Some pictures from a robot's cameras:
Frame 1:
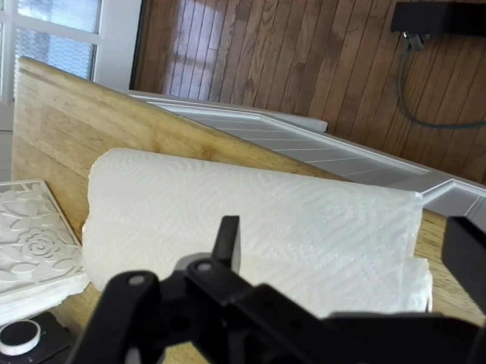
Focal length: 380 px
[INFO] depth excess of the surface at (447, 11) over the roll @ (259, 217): 716 mm
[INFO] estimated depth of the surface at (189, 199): 285 mm
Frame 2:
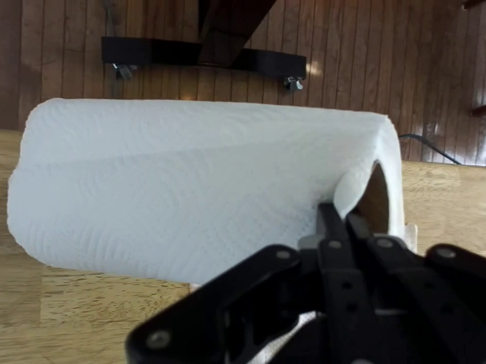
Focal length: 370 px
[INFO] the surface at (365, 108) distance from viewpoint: 1515 mm
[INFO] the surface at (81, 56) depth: 1324 mm
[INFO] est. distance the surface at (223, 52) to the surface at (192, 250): 955 mm
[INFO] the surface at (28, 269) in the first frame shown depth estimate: 443 mm
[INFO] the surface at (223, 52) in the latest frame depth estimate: 1052 mm
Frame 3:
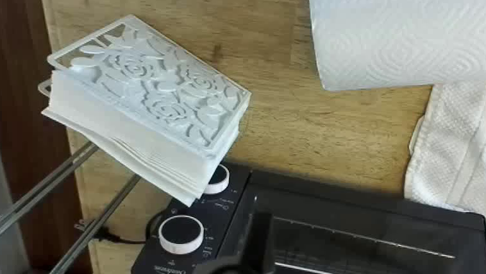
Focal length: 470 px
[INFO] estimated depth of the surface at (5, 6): 1559 mm
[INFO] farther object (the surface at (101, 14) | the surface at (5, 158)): the surface at (5, 158)
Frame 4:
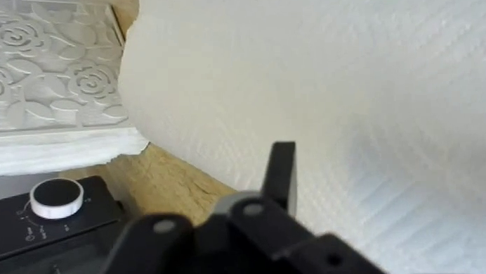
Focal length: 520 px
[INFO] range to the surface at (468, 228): 159 mm
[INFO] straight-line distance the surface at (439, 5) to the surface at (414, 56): 20 mm
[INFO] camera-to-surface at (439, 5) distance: 169 mm
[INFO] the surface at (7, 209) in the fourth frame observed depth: 502 mm
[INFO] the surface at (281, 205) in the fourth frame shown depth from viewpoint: 127 mm
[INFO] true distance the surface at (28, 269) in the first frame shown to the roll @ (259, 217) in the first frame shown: 325 mm
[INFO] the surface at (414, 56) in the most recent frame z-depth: 173 mm
